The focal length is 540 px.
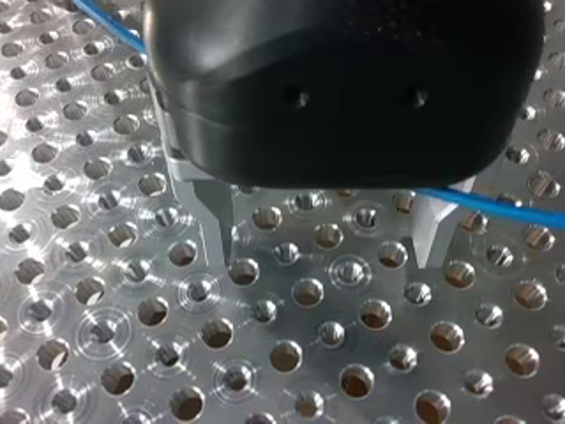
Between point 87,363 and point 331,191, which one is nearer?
point 87,363

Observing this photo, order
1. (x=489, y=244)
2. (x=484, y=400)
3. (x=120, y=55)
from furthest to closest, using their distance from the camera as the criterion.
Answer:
(x=120, y=55) → (x=489, y=244) → (x=484, y=400)

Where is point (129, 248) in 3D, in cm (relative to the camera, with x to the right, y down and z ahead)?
(-4.7, 1.1, 16.5)

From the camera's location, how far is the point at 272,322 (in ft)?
0.496

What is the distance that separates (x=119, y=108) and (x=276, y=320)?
3.88 inches

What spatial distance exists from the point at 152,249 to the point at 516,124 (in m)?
0.129

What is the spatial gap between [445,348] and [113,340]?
9.3 cm

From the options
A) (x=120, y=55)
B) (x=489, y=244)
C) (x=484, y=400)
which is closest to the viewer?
(x=484, y=400)

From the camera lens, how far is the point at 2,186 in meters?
0.178

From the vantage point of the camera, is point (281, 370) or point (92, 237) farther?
point (92, 237)

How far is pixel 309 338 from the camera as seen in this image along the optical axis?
0.488 feet

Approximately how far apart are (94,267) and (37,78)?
0.086 meters

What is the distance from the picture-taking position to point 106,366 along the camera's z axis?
14.6cm

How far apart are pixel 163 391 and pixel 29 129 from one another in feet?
0.352

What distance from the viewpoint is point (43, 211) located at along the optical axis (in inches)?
6.80

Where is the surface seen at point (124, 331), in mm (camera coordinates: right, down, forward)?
(-45, 34, 151)

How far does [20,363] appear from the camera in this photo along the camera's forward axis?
0.482 feet

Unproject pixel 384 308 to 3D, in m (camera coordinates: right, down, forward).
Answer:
(0.029, 0.028, 0.154)

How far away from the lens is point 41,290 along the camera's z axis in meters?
0.158

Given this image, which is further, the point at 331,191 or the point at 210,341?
the point at 331,191

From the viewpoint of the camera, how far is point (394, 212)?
0.555 ft

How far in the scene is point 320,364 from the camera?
0.475ft
